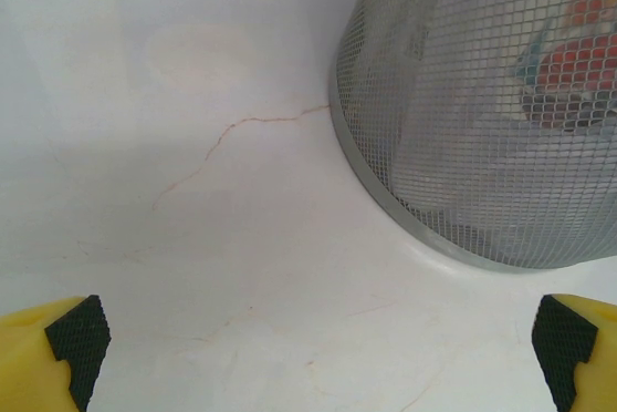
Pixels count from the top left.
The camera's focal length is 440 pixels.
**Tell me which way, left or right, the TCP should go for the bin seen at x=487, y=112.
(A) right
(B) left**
(A)

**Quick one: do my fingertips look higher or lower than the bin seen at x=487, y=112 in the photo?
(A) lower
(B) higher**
(A)

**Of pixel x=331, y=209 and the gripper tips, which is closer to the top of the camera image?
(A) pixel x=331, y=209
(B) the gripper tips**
(A)

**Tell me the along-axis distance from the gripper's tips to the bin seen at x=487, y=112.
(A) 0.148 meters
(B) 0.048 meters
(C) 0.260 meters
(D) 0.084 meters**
(D)

